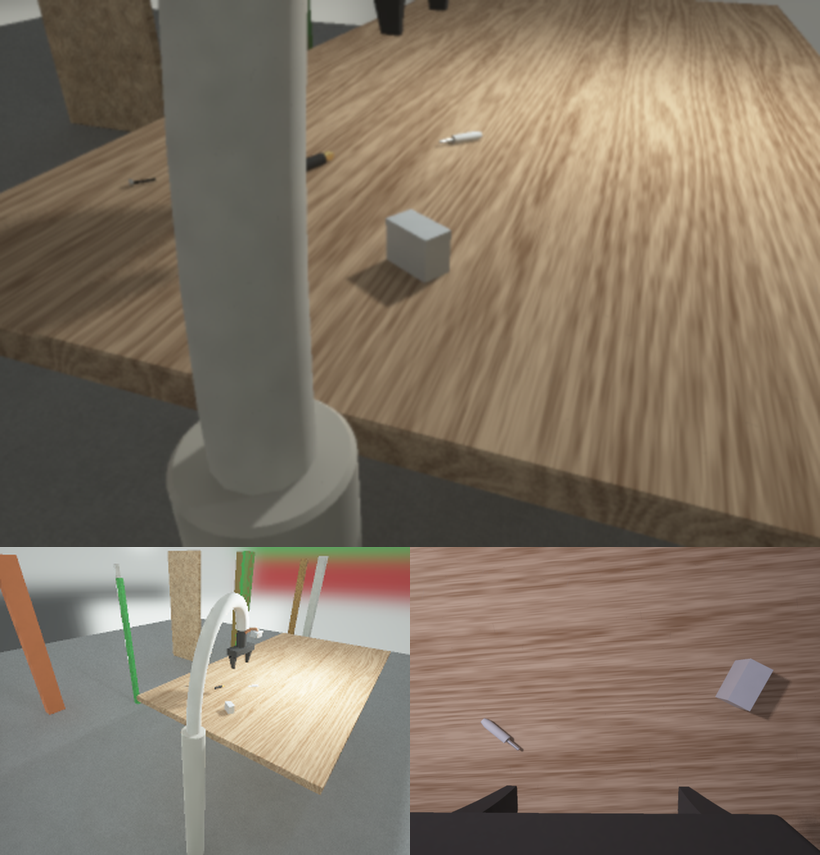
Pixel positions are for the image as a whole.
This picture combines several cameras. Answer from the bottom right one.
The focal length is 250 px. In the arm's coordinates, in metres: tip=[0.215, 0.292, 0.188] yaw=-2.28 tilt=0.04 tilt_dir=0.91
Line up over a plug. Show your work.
Plug: at (498, 732)
Going straight down, the gripper lands at: (611, 736)
Gap right in the picture ~ -0.132 m
Gap up in the picture ~ 0.005 m
Picture right, in the arm's axes = (cos(yaw), sin(yaw)) = (cos(-2.28), sin(-2.28)) = (-0.651, -0.759)
Picture up, in the arm's axes = (-sin(yaw), cos(yaw)) = (0.759, -0.651)
Move = gap right * picture right + gap up * picture up = -0.132 * (-0.651, -0.759) + 0.005 * (0.759, -0.651) = (0.090, 0.097) m
Target = tip + move = (0.215, 0.292) + (0.090, 0.097) = (0.305, 0.389) m
Length of the move = sqrt(0.090**2 + 0.097**2) = 0.132 m
Already lined up (within 0.02 m)? 0.132 >= 0.02, so no
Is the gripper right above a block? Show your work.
Block: at (744, 683)
Going straight down, the gripper lands at: (611, 736)
Gap right in the picture ~ 0.134 m
Gap up in the picture ~ 0.064 m
Picture right, in the arm's axes = (cos(yaw), sin(yaw)) = (cos(-2.28), sin(-2.28)) = (-0.651, -0.759)
Picture up, in the arm's axes = (-sin(yaw), cos(yaw)) = (0.759, -0.651)
Move = gap right * picture right + gap up * picture up = 0.134 * (-0.651, -0.759) + 0.064 * (0.759, -0.651) = (-0.039, -0.143) m
Target = tip + move = (0.215, 0.292) + (-0.039, -0.143) = (0.176, 0.149) m
Length of the move = sqrt((-0.039)**2 + (-0.143)**2) = 0.148 m
Lined up (within 0.02 m)? 0.148 >= 0.02, so no
